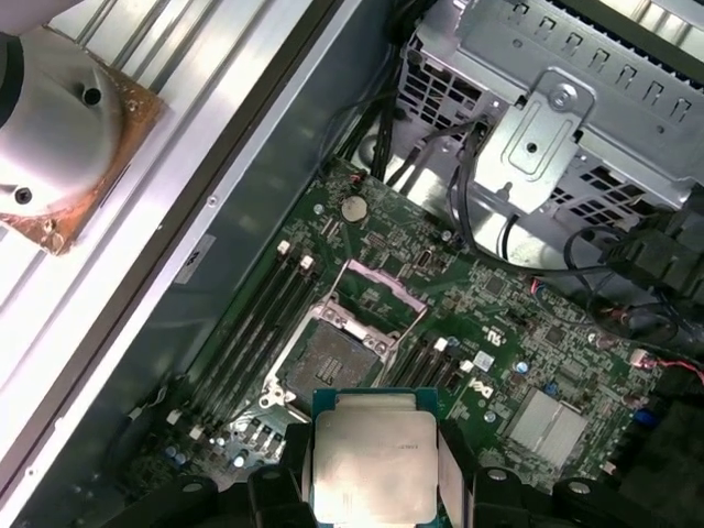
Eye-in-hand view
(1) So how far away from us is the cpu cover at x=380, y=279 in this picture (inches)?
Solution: Approx. 13.2 in.
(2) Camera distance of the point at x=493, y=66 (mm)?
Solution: Approx. 263 mm.
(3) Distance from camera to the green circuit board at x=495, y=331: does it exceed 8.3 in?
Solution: Yes.
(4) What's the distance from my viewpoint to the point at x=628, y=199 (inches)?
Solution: Approx. 11.0 in.
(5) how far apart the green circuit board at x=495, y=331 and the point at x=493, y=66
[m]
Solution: Approx. 0.185 m.
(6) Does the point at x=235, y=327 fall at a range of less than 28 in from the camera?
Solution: Yes.
